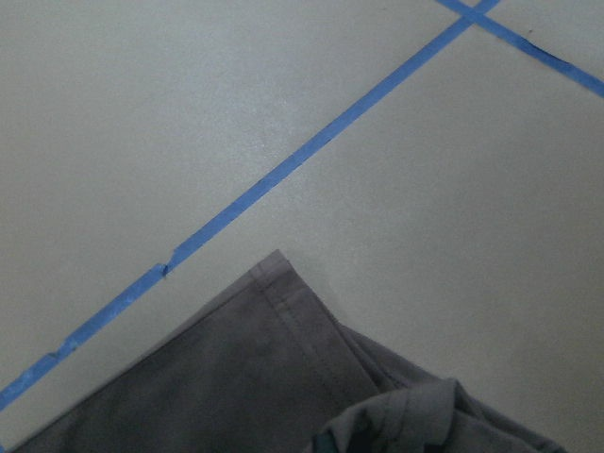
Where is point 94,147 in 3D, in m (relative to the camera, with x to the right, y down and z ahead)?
(-0.147, -0.055, 0.308)

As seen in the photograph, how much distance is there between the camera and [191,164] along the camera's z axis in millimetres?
287

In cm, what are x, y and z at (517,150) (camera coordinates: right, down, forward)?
(12.5, -4.4, 25.4)

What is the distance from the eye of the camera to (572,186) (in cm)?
24.0

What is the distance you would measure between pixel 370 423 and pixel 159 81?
0.905 ft

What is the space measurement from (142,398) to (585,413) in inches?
8.31

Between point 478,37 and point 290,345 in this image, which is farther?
point 478,37

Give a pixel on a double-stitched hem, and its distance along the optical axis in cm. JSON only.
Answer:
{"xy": [302, 322], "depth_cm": 22.7}

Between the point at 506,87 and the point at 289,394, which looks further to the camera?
the point at 506,87

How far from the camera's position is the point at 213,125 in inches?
11.81

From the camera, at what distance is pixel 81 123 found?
321 millimetres

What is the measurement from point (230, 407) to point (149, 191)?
145 millimetres

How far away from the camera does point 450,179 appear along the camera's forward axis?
253 millimetres

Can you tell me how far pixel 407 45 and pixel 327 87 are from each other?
2.50 inches

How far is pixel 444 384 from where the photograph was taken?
19.7cm

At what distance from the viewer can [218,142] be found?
0.959 ft

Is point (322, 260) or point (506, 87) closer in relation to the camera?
point (322, 260)

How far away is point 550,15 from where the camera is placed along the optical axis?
29.3cm
